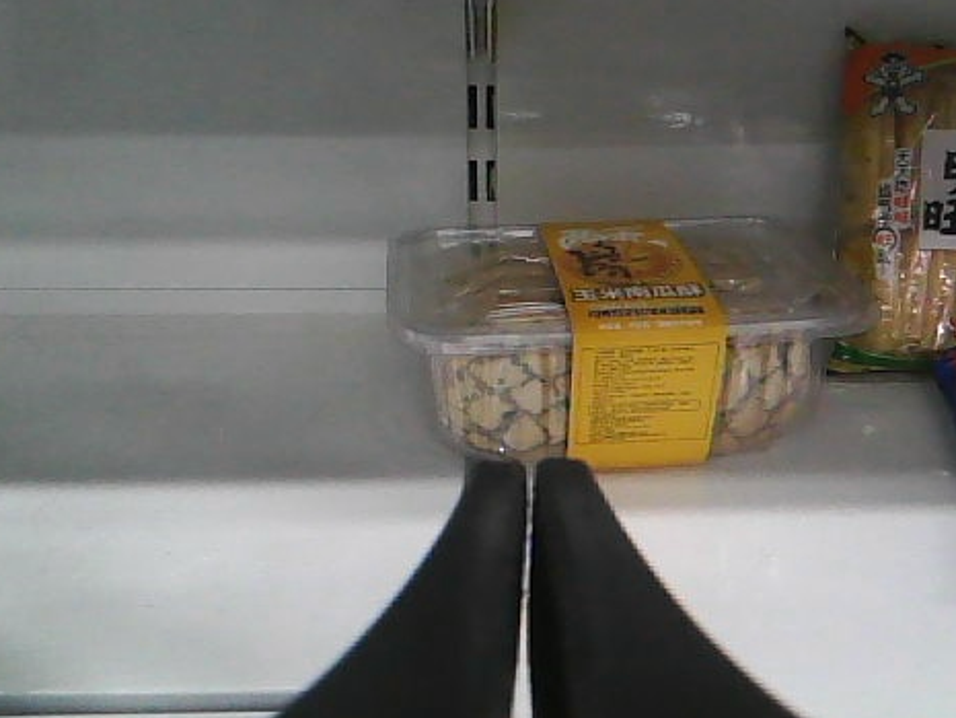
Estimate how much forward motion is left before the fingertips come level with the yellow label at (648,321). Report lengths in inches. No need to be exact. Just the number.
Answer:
13
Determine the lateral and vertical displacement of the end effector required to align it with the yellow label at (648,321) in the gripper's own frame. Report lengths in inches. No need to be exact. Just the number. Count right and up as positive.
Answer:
2, -5
